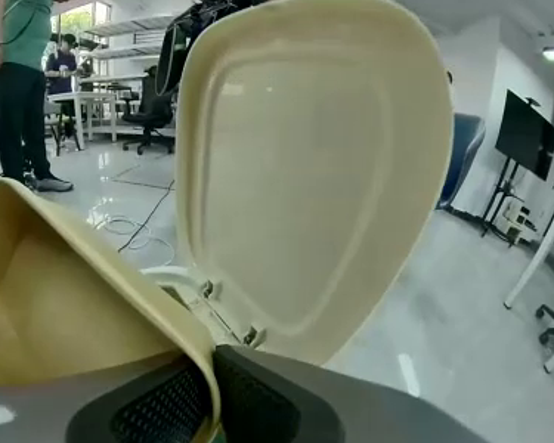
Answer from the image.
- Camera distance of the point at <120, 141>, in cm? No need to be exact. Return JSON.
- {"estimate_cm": 279}
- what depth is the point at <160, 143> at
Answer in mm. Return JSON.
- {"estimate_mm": 2735}
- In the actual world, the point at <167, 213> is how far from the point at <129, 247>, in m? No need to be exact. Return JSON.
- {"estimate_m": 0.36}
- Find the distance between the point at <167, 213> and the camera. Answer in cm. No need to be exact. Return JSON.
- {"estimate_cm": 111}
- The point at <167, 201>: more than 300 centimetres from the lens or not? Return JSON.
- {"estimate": false}
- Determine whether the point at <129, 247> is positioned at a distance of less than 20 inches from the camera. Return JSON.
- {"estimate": false}
